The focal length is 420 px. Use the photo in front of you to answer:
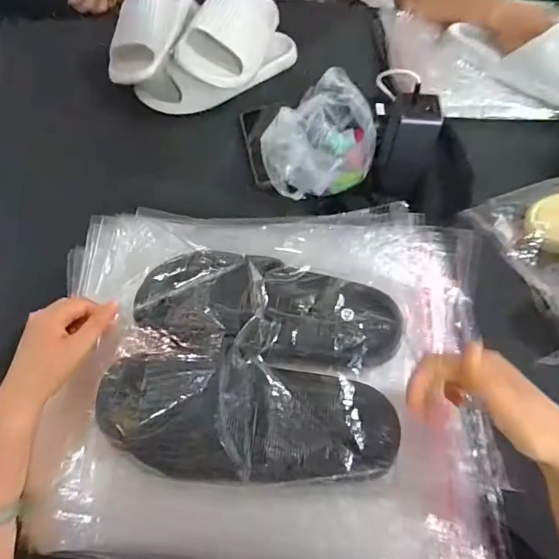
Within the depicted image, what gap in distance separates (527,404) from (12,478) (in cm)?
40.5

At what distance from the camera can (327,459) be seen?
348mm

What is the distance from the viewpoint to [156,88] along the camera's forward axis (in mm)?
652

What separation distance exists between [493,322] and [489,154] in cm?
31.9

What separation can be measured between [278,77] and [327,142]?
0.24 m

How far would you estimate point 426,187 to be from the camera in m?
0.56

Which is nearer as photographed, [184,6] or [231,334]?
[231,334]

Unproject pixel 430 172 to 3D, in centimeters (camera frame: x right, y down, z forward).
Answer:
(19.4, -13.8, 55.2)

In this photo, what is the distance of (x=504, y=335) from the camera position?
0.47 meters

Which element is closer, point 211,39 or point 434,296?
point 434,296

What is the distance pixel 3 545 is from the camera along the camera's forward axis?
333 mm

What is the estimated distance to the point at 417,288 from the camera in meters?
0.45

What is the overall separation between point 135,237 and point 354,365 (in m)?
0.28

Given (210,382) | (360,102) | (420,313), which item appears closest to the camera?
(210,382)

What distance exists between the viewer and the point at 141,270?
1.471ft

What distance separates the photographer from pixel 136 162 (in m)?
0.68

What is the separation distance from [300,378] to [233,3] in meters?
0.58

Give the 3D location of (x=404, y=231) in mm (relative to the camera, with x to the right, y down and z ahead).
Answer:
(133, -52, 460)

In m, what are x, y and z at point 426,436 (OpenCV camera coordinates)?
(0.127, 0.137, 0.378)

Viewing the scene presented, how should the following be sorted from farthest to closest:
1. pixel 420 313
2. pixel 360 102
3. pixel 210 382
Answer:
1. pixel 360 102
2. pixel 420 313
3. pixel 210 382

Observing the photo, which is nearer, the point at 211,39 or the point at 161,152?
the point at 211,39

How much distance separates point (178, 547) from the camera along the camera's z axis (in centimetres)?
36.1

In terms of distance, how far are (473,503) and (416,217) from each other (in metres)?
0.28
